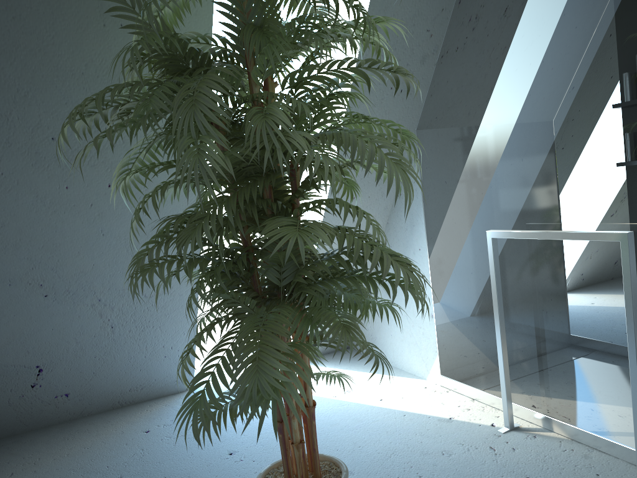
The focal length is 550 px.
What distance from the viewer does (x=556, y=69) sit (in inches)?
80.4

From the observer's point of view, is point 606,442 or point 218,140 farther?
point 606,442

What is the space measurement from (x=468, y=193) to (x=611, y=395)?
102 cm

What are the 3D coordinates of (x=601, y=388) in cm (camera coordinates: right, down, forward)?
(106, 56, 207)

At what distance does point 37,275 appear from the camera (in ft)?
7.94

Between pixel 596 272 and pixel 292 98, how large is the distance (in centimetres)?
134

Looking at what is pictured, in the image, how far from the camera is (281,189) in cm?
163

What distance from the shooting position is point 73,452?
105 inches

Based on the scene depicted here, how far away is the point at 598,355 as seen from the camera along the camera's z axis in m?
2.06

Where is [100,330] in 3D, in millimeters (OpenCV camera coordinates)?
(-1098, 462, 2778)

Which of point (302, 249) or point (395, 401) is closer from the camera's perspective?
point (302, 249)

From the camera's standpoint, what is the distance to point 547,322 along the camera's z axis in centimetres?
225

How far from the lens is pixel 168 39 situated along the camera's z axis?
141 centimetres

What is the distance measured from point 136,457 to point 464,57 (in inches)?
92.2

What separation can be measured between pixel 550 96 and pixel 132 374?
252 cm

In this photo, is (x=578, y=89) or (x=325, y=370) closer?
(x=578, y=89)

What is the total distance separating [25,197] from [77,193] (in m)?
0.19

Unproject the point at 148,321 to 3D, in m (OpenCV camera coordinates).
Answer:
(-0.89, 0.43, 2.88)

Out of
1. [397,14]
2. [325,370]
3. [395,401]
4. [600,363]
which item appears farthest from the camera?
[325,370]

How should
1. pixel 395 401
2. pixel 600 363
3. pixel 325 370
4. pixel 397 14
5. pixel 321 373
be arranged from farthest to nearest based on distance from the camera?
pixel 325 370 > pixel 395 401 > pixel 397 14 > pixel 600 363 > pixel 321 373

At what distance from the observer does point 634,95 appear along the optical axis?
1796mm

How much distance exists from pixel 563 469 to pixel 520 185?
109 centimetres

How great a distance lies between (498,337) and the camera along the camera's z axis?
233 centimetres
